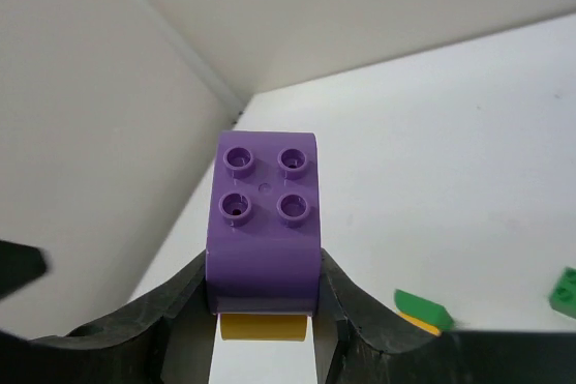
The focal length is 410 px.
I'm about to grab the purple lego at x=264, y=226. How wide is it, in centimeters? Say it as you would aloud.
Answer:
Three centimetres
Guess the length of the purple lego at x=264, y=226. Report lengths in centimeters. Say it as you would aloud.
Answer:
Six centimetres
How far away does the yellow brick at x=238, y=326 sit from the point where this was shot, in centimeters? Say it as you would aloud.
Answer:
Thirteen centimetres
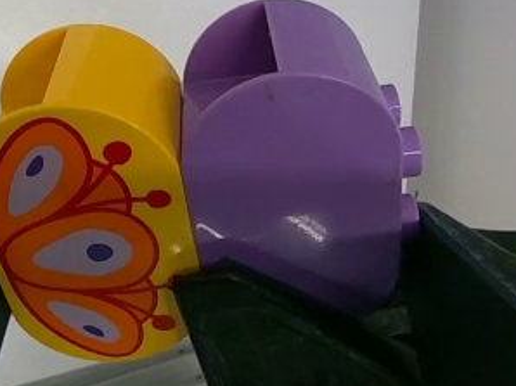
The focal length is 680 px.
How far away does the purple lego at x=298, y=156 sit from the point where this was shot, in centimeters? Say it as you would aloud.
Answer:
Eleven centimetres
